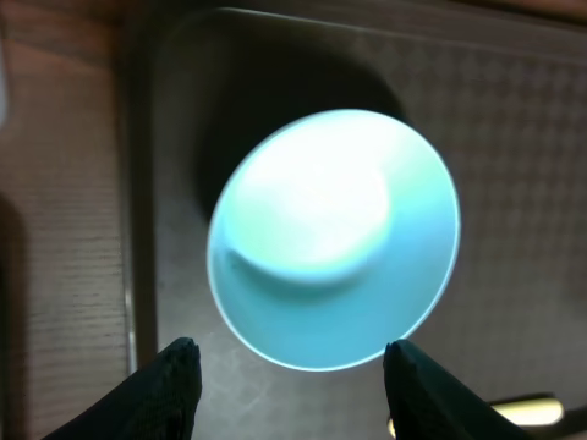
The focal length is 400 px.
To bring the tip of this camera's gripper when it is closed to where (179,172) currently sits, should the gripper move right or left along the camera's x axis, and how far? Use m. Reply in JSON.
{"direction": "left", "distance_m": 0.054}

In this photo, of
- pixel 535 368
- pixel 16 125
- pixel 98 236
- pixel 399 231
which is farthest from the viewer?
pixel 535 368

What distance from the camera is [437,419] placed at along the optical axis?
2.60 inches

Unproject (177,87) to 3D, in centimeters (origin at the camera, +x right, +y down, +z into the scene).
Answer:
(-5.3, -6.1, 18.2)

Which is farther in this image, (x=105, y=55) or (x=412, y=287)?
(x=412, y=287)

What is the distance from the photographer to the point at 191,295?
0.685ft

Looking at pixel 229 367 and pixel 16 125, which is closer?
pixel 16 125

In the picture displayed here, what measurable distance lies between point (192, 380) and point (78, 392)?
15.9 centimetres

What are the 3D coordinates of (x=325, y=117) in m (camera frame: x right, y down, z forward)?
(0.013, -0.042, 0.164)

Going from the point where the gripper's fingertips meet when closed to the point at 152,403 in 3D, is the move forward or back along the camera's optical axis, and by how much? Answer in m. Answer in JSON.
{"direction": "back", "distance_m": 0.030}

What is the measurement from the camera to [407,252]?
21.4cm

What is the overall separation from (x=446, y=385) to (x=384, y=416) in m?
0.231

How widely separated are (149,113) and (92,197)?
0.048 metres

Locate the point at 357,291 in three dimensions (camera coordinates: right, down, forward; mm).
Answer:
(36, 40, 221)

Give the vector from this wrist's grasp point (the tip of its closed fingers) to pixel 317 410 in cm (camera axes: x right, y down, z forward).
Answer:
(1.7, 8.8, 15.8)

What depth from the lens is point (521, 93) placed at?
243 mm

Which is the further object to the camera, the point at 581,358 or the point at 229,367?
the point at 581,358

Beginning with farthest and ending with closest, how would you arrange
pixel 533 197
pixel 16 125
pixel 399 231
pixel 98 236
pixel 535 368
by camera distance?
pixel 535 368 > pixel 533 197 > pixel 399 231 > pixel 98 236 > pixel 16 125

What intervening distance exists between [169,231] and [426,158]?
127 mm

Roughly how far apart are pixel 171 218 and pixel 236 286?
1.83 inches

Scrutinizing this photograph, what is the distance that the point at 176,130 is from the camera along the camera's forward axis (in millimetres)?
187

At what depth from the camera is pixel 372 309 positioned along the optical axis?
21.1 cm

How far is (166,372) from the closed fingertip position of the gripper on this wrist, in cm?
3.1

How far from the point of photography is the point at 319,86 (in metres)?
0.203

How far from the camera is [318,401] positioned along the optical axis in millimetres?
251

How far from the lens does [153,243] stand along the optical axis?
0.646 feet

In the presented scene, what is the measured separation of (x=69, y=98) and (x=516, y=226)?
0.894 feet
